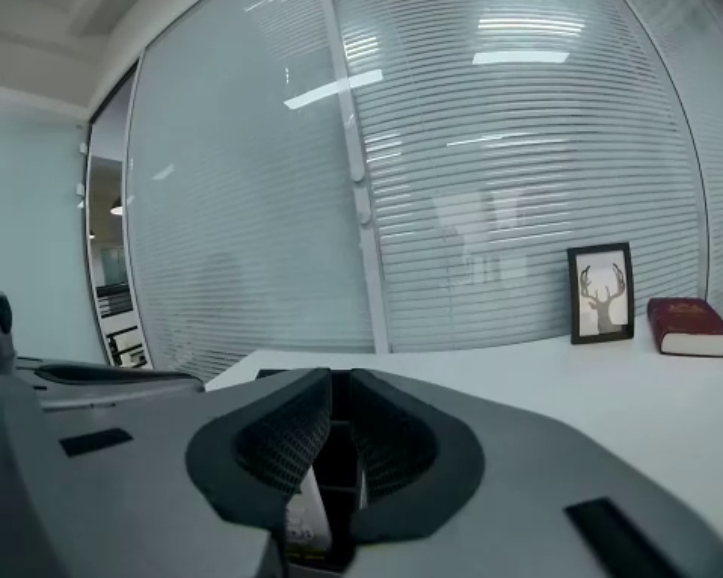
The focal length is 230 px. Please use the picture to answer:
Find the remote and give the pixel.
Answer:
(304, 522)

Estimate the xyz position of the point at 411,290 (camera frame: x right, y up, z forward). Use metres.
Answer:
(0.116, -0.004, 0.530)

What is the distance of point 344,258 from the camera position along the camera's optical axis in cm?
54.5

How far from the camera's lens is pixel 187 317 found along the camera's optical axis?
726mm

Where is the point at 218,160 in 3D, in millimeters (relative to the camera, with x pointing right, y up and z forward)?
(-449, 398, 566)

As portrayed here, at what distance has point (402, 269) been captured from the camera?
524mm

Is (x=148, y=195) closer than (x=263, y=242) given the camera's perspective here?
No

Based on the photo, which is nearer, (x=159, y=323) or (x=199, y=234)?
(x=199, y=234)

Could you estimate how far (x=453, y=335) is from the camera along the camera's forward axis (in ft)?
1.741

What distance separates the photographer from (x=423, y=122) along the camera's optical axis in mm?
442

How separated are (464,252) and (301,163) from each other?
0.453 m

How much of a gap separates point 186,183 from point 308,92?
0.525m

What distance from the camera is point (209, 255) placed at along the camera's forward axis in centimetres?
64.2

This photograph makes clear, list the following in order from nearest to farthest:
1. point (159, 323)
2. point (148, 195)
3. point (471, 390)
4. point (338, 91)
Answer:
point (471, 390)
point (338, 91)
point (148, 195)
point (159, 323)

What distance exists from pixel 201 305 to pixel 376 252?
637 mm

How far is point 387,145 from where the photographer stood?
18.50 inches

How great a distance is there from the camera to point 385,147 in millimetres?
472

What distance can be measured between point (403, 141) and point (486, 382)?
0.537 meters
